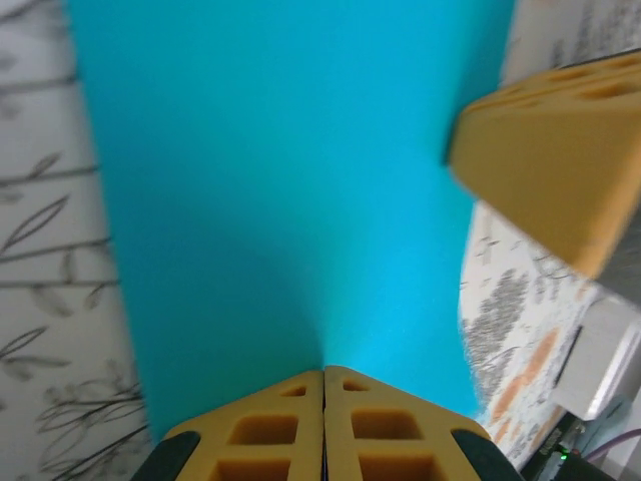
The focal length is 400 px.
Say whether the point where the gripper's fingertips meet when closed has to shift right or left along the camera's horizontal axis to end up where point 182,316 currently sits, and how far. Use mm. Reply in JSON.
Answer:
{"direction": "left", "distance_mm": 23}

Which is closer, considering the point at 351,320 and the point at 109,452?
the point at 109,452

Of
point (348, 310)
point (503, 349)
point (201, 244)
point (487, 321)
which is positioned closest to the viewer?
point (201, 244)

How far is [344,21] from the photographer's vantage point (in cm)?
6.4

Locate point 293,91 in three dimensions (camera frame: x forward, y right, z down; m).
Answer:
(0.063, -0.004, -0.024)

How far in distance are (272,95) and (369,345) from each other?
0.222 ft

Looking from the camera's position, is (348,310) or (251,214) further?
(348,310)

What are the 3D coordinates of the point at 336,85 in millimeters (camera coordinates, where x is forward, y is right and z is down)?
(68, 3, -27)

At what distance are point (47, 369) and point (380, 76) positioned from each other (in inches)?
2.81

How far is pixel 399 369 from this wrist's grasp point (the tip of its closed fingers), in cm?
3.3

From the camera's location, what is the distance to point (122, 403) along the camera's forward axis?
6.2 cm

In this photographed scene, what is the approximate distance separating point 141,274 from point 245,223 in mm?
18

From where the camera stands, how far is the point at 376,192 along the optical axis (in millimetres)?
84

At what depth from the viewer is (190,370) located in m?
0.07

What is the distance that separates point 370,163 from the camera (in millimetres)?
80

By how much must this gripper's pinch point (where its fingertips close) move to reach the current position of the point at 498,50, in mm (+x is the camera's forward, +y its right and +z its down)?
(3, 43, -82)

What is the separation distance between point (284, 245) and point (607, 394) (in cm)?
34.8

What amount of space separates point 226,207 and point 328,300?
0.03 m

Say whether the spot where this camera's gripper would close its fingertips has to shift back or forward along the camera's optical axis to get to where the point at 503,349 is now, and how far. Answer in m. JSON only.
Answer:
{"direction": "forward", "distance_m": 0.092}

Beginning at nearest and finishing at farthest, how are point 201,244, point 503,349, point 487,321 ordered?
1. point 201,244
2. point 487,321
3. point 503,349

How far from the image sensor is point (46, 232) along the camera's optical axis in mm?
47

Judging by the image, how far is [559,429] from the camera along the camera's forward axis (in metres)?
0.40

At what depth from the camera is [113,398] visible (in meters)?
0.06

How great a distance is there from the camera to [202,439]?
0.06 m

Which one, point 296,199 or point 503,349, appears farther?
point 503,349

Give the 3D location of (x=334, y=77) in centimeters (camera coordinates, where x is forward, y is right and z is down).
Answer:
(6.7, 0.3, -2.8)

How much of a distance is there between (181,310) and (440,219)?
0.231ft
